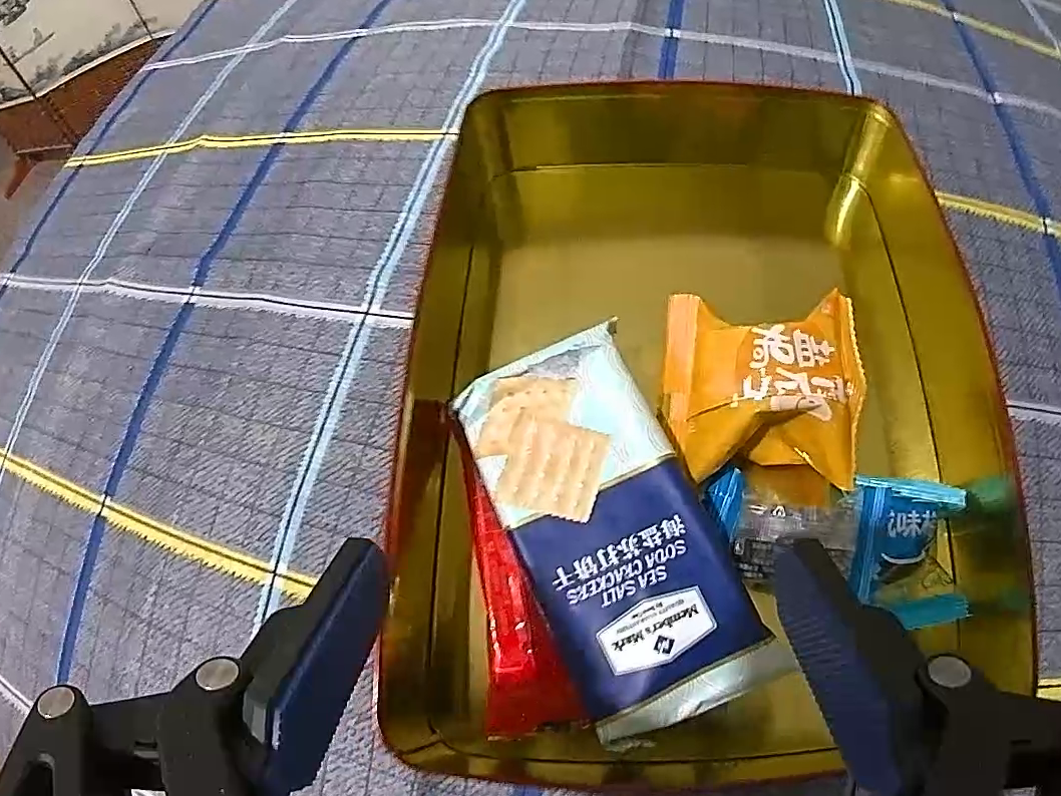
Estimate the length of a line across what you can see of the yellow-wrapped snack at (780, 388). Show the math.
Real size ~ 6.5 cm
Endpoints: (663, 384), (865, 391)
Size in pixels = sqrt((865 - 663)**2 + (391 - 384)**2) = 202 px
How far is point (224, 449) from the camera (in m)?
0.219
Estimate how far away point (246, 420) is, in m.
0.224
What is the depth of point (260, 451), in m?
0.218
